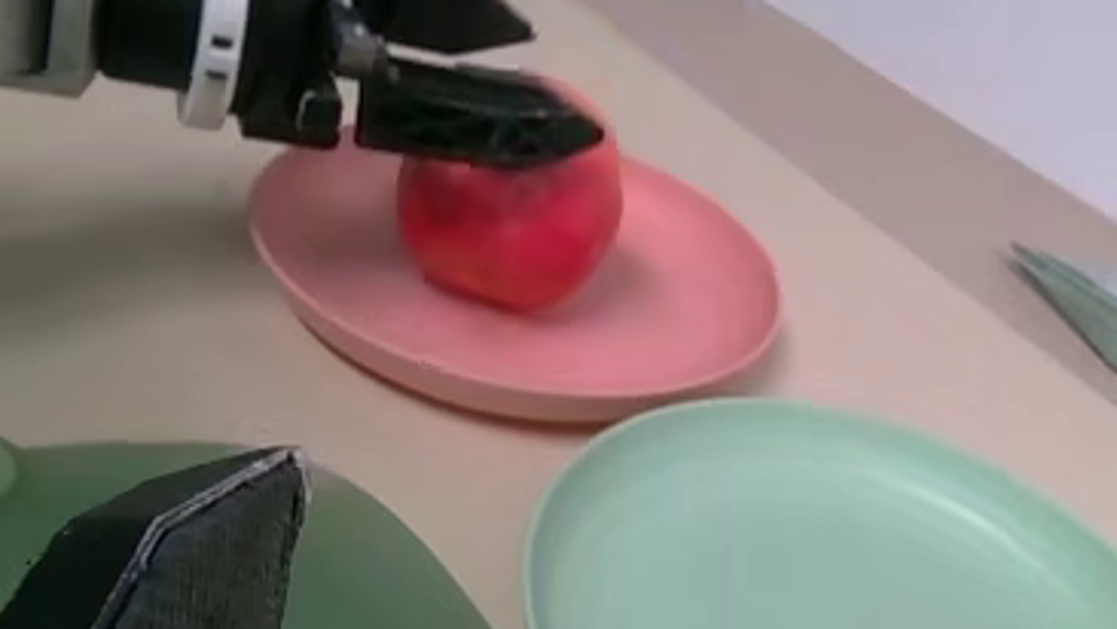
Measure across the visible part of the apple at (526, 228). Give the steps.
Real span ≈ 7.5 cm
Endpoints: (405, 244), (620, 217)
Apparent span = √((620 − 405)² + (244 − 217)²) = 217 px
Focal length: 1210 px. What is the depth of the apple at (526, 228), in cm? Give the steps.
Distance = focal length × real span / apparent span = 1210 × 7.5 / 217 = 41.8 cm
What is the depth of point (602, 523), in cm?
34.9
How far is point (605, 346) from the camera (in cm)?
43.0
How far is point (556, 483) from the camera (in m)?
0.338
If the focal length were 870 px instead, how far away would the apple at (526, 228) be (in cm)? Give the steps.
Distance = focal length × real span / apparent span = 870 × 7.5 / 217 = 30.1 cm
